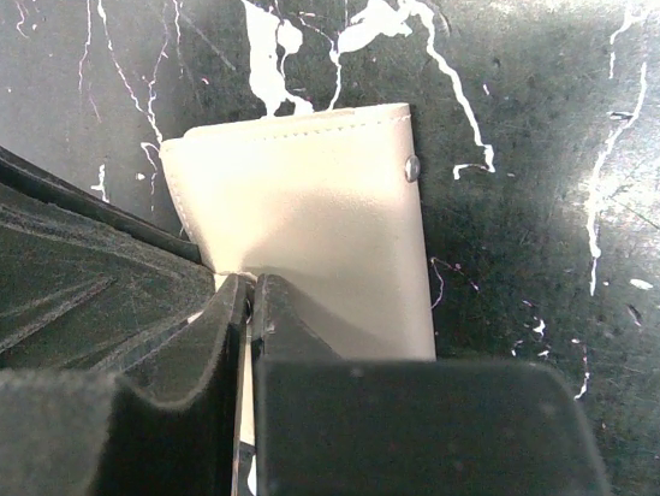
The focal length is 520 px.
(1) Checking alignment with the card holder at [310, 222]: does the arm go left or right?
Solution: Right
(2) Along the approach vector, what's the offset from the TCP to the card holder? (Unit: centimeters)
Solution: 0.7 cm
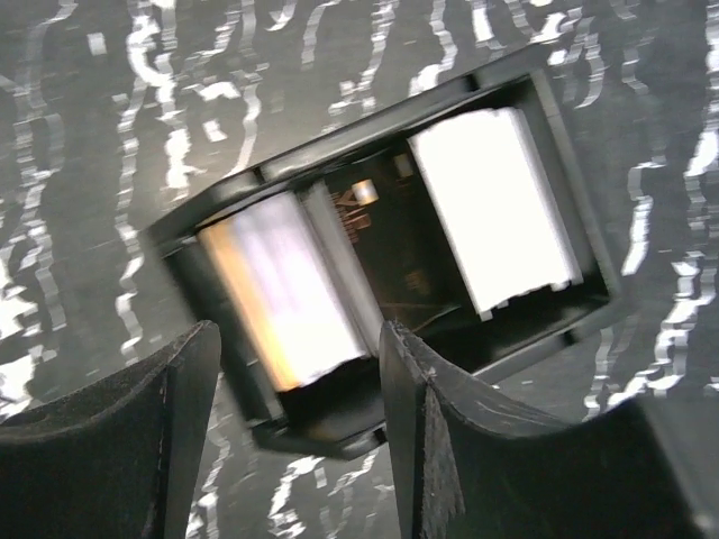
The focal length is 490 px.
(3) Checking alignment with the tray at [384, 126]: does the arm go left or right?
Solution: Right
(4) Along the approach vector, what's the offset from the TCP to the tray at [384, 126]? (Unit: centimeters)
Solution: 7.8 cm
